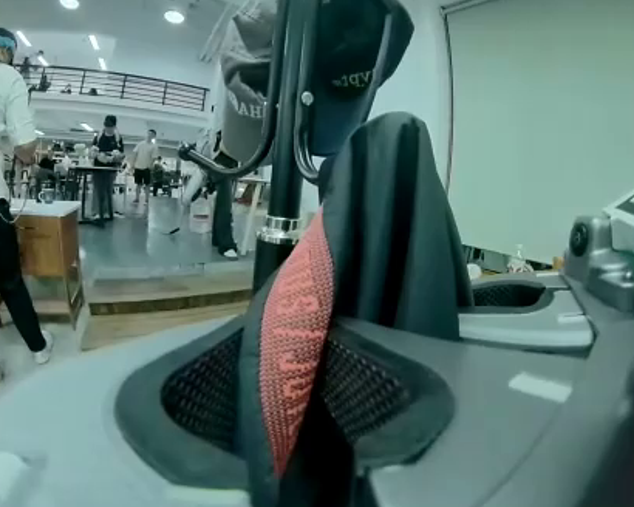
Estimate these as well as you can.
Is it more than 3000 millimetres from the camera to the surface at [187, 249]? No.
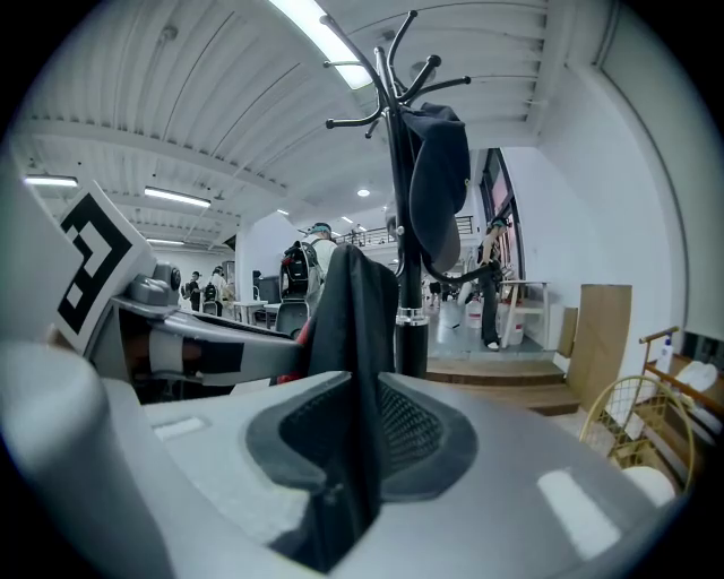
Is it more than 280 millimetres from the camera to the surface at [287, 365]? No.
